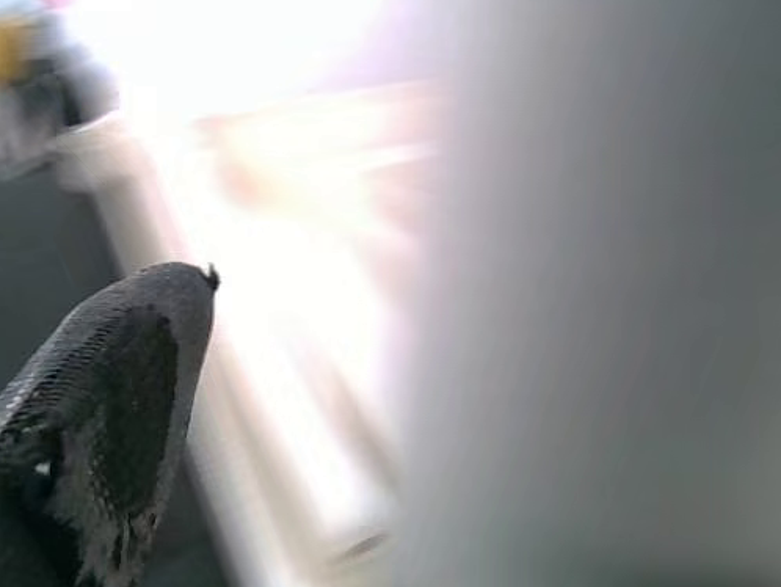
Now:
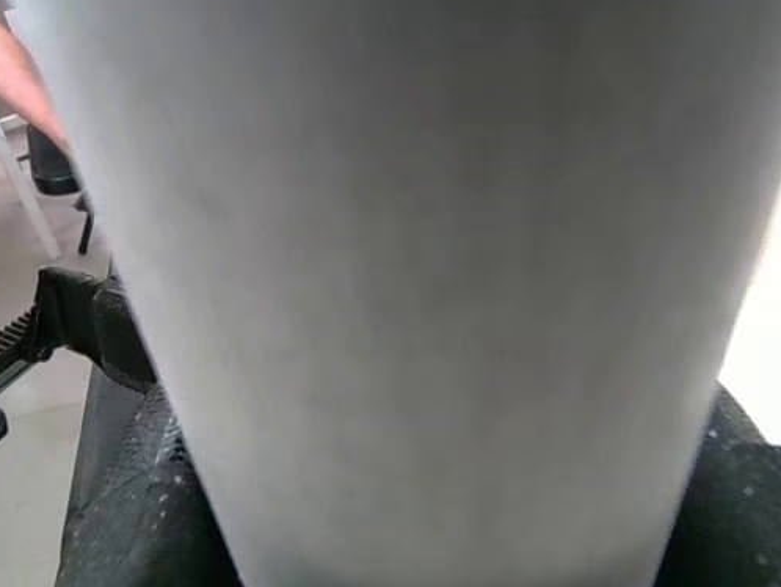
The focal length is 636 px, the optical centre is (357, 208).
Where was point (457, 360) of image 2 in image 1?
out of view
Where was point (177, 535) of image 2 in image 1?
on the gripper
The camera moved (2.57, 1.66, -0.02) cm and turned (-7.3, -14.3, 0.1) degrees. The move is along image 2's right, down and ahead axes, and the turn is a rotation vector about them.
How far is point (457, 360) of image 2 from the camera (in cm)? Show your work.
In image 1: out of view, so can't triangulate
Depth ≈ 5.1 cm
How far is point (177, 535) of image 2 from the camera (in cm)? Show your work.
In image 1: it moves with the camera, so can't triangulate
Depth ≈ 6.1 cm
